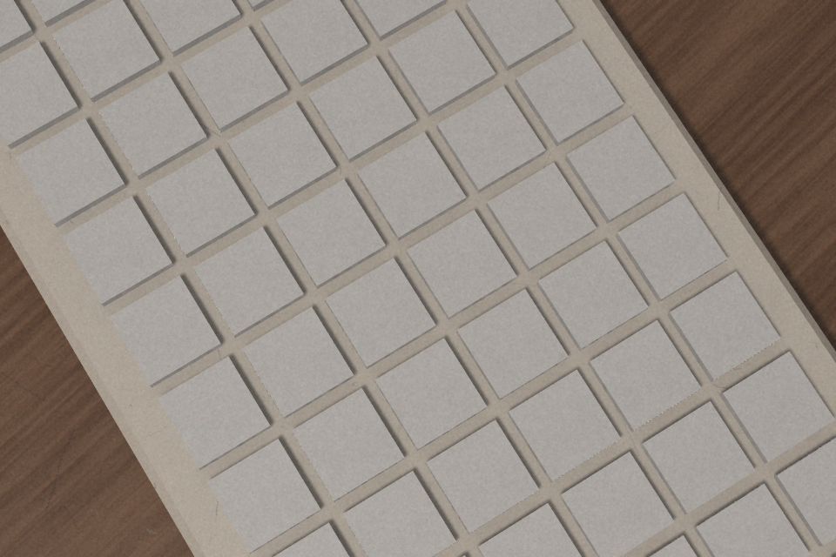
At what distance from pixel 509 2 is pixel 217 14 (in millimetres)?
60

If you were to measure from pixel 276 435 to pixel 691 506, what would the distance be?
0.08m

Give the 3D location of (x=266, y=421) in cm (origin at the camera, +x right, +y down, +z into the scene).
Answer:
(-2.9, 2.8, 32.6)

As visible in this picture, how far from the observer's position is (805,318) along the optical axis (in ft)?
1.10

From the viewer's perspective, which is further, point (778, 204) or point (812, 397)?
point (778, 204)

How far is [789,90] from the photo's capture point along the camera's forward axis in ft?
1.19

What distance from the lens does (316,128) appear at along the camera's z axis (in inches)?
13.46

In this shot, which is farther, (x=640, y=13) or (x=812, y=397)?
(x=640, y=13)

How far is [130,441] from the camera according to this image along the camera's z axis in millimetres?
329

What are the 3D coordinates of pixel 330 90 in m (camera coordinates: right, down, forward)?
(-0.018, -0.038, 0.341)

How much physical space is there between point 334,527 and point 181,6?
111 millimetres

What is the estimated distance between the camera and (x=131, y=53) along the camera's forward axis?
0.34 m

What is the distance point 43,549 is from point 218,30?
0.11 metres

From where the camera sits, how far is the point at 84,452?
34.1 cm

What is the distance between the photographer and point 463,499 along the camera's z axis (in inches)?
12.77

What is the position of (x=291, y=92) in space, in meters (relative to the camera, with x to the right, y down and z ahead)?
(-0.026, -0.038, 0.343)

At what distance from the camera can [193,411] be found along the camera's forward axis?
12.85 inches

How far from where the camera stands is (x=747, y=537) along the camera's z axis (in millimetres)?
324

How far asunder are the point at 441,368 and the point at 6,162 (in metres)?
0.10

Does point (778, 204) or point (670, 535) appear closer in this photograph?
point (670, 535)
